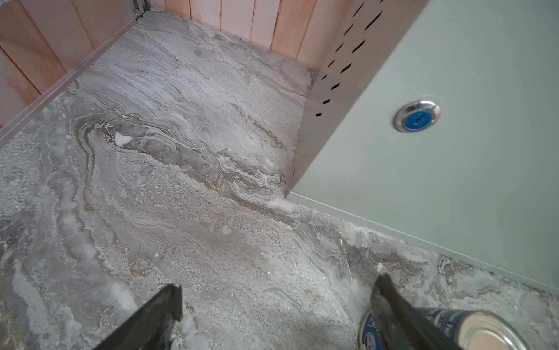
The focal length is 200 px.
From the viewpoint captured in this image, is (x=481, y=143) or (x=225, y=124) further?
(x=225, y=124)

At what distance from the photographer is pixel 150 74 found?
0.319 m

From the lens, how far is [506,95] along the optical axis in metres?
0.118

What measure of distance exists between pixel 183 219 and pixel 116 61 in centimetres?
27.5

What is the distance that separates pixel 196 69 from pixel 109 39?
18.7cm

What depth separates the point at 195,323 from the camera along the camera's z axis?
196mm

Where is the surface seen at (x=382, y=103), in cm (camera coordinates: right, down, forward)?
(7.7, -5.1, 13.9)

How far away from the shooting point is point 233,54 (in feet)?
1.295

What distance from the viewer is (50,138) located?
0.237 metres

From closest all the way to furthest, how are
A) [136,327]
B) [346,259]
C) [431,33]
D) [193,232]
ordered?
[136,327]
[431,33]
[193,232]
[346,259]

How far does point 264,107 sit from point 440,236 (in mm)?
324

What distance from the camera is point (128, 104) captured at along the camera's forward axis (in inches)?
11.19

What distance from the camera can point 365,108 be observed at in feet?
0.476

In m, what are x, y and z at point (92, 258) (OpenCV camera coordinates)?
(-0.183, 0.073, 0.197)

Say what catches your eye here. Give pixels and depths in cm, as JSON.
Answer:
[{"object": "round lock", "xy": [416, 117], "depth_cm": 13.7}, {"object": "blue can", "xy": [484, 330], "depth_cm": 15.4}]

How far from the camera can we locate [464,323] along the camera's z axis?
0.495ft

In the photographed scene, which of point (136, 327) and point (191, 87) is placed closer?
point (136, 327)

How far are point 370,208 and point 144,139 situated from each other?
12.38 inches
